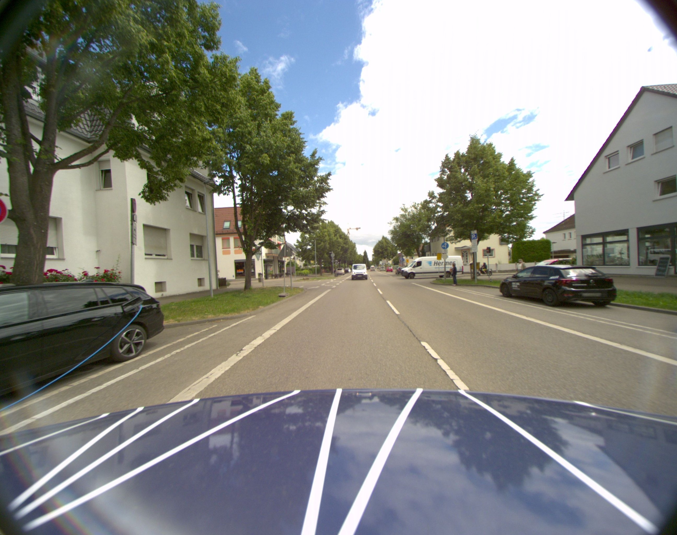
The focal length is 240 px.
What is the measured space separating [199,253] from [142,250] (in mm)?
5138

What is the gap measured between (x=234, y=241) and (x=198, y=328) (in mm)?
29956

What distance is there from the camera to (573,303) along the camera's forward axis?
24.9ft

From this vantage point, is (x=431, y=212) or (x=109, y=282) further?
(x=431, y=212)

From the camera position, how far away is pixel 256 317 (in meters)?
8.27

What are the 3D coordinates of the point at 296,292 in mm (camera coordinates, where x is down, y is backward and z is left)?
(1458, -15383, 2829)

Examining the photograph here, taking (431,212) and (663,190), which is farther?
(431,212)

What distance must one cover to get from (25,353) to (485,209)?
23.4 m

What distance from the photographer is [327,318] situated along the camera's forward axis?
26.1 ft

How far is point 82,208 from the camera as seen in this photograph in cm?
1069

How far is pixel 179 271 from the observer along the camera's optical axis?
46.2 ft

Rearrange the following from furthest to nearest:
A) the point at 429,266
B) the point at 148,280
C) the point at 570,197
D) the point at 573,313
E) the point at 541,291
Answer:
the point at 429,266
the point at 570,197
the point at 148,280
the point at 541,291
the point at 573,313

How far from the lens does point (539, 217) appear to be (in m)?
17.8

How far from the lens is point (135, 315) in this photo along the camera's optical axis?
4.30m

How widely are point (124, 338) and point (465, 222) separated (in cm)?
1867

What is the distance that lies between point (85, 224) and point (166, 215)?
324cm

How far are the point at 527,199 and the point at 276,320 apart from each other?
18.4 meters

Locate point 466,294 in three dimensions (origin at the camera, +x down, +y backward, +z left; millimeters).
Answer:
(1340, -12991, -6900)

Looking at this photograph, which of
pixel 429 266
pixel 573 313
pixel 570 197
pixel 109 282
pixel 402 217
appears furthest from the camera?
pixel 402 217

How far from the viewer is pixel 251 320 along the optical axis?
789cm

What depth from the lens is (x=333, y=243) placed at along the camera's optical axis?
41757mm

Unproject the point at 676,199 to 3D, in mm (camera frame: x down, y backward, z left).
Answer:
(-3873, -12973, -18380)

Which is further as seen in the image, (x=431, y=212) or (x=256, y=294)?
(x=431, y=212)
